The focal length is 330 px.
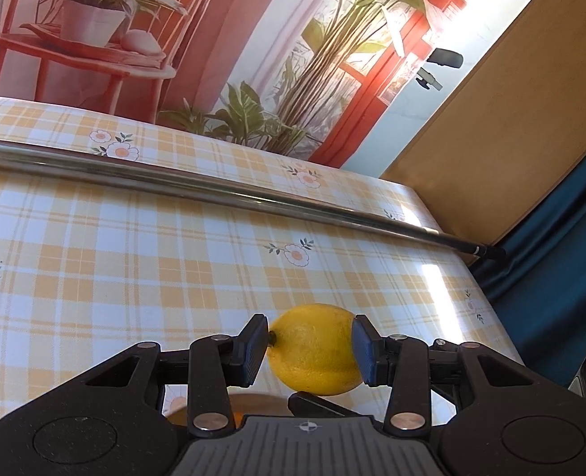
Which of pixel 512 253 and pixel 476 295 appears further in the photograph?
pixel 512 253

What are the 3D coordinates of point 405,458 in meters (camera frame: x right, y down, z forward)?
(0.019, 0.039, 0.048)

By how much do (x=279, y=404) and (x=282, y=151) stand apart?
27.04 inches

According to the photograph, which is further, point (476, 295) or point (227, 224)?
point (476, 295)

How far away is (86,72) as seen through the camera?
0.533 meters

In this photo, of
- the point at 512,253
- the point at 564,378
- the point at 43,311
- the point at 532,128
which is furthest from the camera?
the point at 512,253

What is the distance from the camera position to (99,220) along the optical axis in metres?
0.263

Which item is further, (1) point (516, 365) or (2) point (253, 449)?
(1) point (516, 365)

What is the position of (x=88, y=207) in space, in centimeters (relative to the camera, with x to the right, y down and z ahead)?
(-18.7, -2.8, 26.4)

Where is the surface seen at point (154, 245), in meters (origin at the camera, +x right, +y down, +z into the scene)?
(-0.122, 0.007, 0.279)

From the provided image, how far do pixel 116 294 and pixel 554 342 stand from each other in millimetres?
685

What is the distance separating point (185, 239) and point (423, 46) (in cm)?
70.6

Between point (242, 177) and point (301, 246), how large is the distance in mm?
118

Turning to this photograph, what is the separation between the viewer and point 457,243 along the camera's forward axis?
582 millimetres

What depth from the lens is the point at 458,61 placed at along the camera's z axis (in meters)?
0.802

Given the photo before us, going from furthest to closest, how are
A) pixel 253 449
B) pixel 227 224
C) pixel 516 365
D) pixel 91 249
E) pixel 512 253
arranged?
pixel 512 253, pixel 227 224, pixel 91 249, pixel 516 365, pixel 253 449

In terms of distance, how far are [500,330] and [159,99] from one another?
824mm

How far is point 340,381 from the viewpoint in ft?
0.499

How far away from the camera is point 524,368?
0.071 meters

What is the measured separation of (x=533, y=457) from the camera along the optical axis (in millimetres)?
39

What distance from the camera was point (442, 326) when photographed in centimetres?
41.7

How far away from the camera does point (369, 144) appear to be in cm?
107.3

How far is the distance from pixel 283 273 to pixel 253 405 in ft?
0.513
